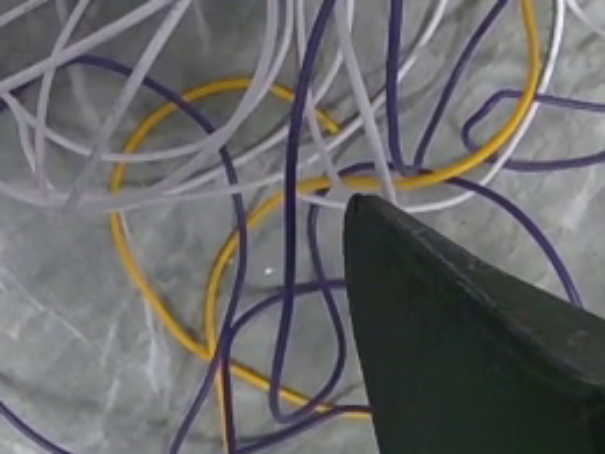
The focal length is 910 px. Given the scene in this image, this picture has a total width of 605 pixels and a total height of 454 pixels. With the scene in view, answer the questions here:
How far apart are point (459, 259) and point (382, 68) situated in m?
0.110

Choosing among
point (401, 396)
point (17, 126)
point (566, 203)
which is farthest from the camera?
point (566, 203)

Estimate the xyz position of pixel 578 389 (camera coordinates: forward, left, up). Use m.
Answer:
(0.080, -0.022, -0.013)

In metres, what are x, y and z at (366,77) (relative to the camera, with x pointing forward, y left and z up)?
(0.221, -0.015, 0.036)

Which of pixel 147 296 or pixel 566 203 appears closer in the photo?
pixel 147 296

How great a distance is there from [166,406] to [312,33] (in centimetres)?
10.2

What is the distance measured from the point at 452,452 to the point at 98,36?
0.126 metres

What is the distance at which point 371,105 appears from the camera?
0.223 m

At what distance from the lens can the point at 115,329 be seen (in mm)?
224

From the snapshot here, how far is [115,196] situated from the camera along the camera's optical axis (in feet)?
0.691

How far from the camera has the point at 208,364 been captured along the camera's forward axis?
0.775 feet

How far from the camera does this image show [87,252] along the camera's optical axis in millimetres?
214

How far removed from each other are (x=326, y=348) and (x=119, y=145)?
7.8cm

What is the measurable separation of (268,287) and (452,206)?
51mm

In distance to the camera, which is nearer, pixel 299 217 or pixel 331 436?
pixel 299 217

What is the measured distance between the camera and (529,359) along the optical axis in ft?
0.289

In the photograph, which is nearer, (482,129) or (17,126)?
(17,126)

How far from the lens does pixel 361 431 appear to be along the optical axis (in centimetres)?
26.0

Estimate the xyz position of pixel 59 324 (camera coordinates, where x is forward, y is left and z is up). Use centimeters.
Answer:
(21.9, 5.9, -2.4)

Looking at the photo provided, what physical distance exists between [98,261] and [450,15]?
10.2cm

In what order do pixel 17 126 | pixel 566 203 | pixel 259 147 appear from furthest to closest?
pixel 566 203
pixel 259 147
pixel 17 126

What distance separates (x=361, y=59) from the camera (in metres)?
0.218

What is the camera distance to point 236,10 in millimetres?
203
